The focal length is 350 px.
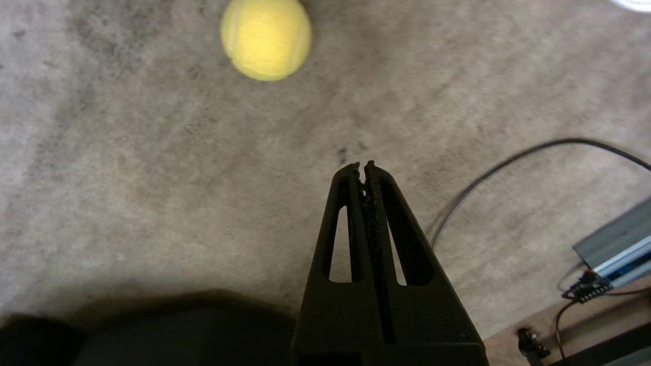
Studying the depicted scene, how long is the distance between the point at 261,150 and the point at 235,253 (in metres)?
0.158

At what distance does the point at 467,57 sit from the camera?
32.9cm

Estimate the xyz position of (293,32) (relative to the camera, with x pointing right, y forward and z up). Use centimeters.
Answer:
(-2.2, 24.6, 10.4)

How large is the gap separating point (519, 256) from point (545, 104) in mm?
263

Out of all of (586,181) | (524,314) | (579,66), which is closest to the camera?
(579,66)

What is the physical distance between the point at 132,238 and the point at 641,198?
0.674m

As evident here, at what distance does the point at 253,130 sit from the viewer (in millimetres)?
348

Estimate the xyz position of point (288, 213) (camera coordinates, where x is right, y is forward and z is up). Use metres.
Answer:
(-0.043, 0.420, -0.035)

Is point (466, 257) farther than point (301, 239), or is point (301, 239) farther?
point (466, 257)

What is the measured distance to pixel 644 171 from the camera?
45.8 centimetres

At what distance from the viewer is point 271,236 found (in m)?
0.441

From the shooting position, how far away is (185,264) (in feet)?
1.479

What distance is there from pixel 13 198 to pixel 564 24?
1.826 feet

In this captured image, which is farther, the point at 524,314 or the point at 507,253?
the point at 524,314

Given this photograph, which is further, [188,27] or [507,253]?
[507,253]

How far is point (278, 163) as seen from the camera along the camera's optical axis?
1.232 feet

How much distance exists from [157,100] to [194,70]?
45 mm

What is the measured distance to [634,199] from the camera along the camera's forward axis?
1.602 feet

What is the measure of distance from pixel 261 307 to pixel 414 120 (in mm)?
354

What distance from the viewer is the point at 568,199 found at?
0.470 metres

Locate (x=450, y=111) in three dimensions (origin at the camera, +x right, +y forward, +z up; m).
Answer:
(0.128, 0.363, 0.073)

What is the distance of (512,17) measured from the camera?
310 mm

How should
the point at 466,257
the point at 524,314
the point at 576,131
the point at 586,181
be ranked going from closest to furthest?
the point at 576,131 → the point at 586,181 → the point at 466,257 → the point at 524,314
